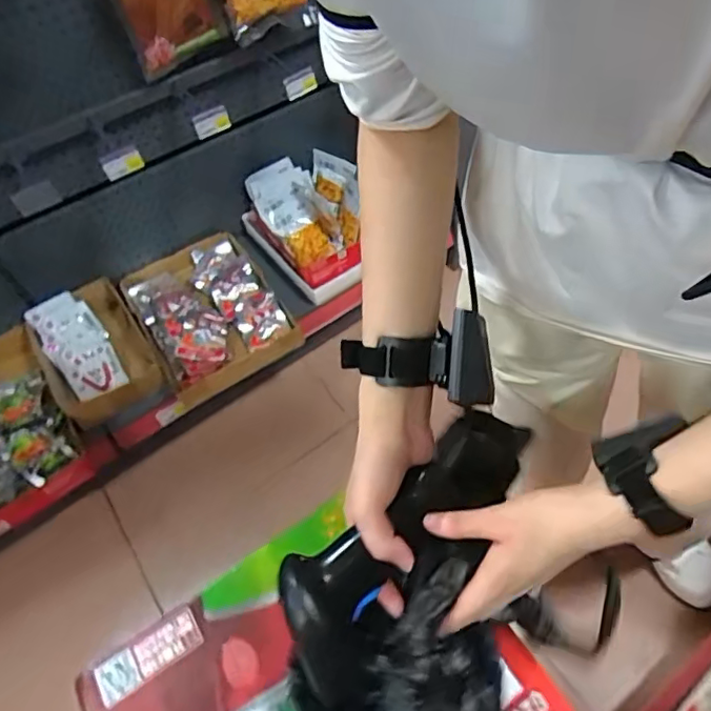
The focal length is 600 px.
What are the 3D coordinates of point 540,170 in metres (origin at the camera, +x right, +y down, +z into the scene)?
(0.133, -0.132, 0.406)

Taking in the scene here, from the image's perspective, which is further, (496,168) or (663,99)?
(496,168)

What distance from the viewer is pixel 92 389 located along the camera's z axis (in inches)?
49.30

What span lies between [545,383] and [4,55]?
3.311 ft

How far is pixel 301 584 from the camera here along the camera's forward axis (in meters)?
0.422

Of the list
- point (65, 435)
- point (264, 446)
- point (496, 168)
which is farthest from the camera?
point (264, 446)

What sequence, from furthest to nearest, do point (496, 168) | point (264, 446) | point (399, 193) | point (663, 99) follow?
point (264, 446) > point (496, 168) > point (399, 193) > point (663, 99)

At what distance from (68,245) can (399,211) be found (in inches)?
43.00

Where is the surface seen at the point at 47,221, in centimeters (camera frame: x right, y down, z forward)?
(-57.5, -25.9, 117.7)

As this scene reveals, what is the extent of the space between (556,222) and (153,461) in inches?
43.96

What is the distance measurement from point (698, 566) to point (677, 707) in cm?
27.3

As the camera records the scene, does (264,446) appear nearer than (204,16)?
No

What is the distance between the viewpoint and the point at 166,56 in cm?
109.5

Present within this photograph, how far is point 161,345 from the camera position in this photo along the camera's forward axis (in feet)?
4.259

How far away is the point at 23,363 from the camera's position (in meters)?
1.438

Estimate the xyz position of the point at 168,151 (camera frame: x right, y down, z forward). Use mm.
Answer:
(-375, -419, 1231)

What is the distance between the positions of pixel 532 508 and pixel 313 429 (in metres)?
1.056

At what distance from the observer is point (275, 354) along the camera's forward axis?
49.60 inches

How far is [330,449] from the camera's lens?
1411mm

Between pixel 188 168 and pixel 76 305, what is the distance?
382 millimetres

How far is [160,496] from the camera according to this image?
1.305 metres

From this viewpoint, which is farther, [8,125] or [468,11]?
[8,125]

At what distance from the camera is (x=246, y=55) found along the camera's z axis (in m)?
1.167
